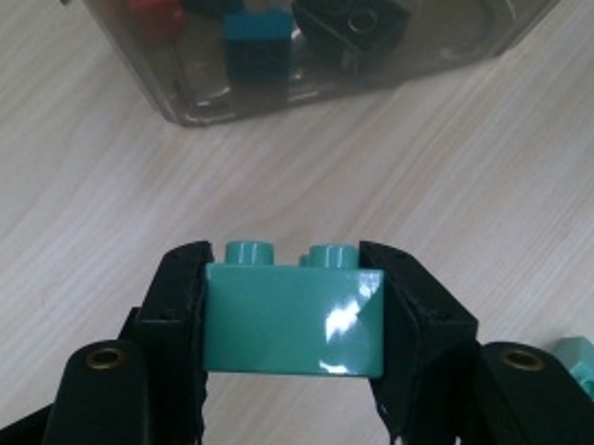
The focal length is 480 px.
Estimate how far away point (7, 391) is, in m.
0.226
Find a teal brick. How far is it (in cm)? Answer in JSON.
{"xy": [294, 332], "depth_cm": 9.0}
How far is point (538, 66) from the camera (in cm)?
24.5
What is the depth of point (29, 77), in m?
0.264
